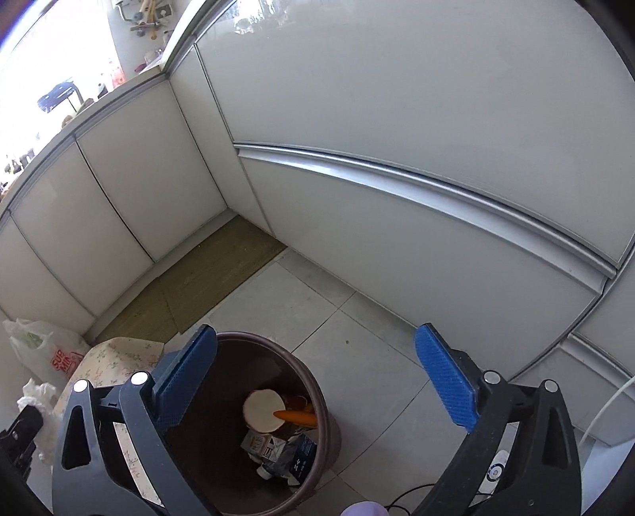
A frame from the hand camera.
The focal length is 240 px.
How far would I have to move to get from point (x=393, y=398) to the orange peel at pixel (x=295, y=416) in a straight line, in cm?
21.3
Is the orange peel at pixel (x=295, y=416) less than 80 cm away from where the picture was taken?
yes
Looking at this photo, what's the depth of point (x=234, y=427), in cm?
38.7
